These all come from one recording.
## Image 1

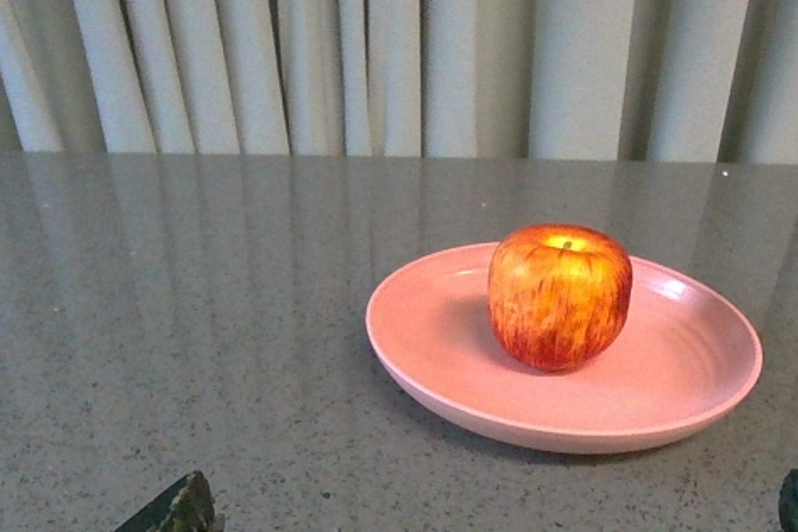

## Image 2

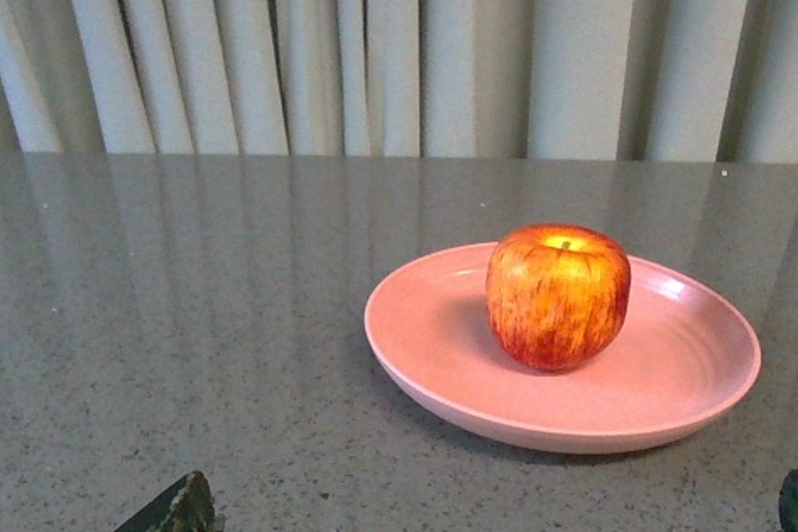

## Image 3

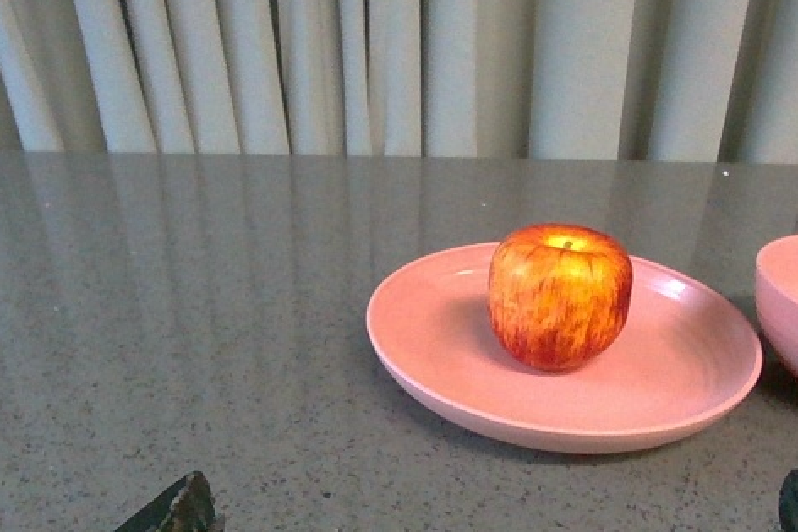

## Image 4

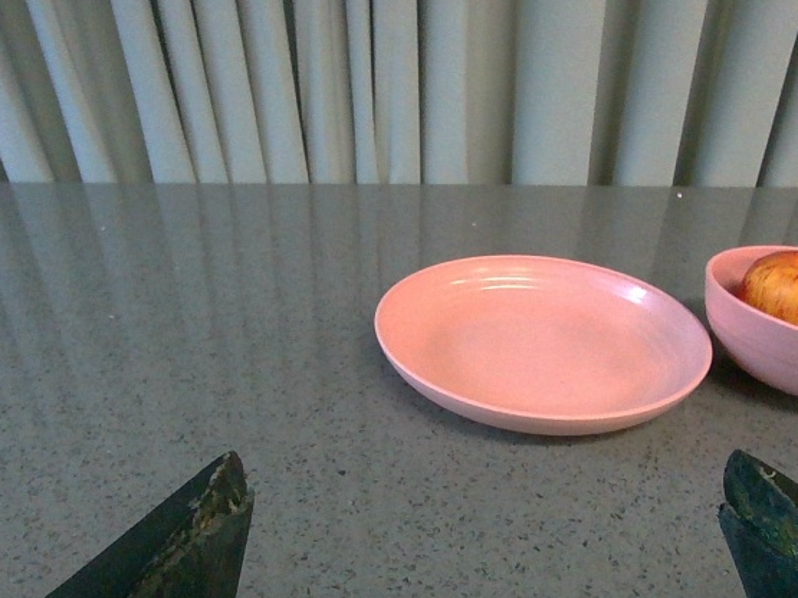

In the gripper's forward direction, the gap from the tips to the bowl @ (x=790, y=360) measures 16.2 cm.
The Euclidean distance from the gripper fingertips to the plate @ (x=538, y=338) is 27.5 cm.
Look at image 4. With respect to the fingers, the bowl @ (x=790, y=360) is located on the right.
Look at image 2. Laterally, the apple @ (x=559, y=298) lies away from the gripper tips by 5.2 cm to the right.
